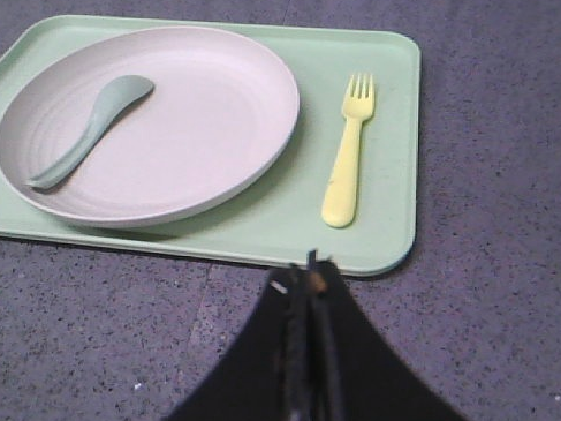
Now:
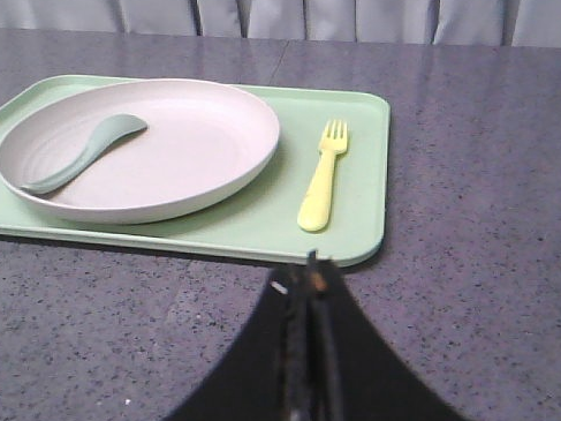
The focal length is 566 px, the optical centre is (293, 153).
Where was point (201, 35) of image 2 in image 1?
out of view
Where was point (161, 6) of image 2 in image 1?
out of view
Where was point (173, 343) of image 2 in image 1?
[198, 370]
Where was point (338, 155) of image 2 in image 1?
[363, 121]
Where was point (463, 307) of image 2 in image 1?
[500, 322]
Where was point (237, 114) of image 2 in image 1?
[251, 67]
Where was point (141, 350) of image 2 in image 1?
[166, 379]
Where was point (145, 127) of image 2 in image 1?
[152, 88]
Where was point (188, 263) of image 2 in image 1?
[208, 268]
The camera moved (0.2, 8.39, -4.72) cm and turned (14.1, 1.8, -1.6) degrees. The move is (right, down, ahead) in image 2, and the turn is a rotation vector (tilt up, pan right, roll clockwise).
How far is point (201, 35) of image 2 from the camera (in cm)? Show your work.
Same point in image 1: out of view, so can't triangulate
Depth ≈ 80.8 cm
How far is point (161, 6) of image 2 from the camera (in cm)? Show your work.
Same point in image 1: out of view, so can't triangulate
Depth ≈ 78.6 cm
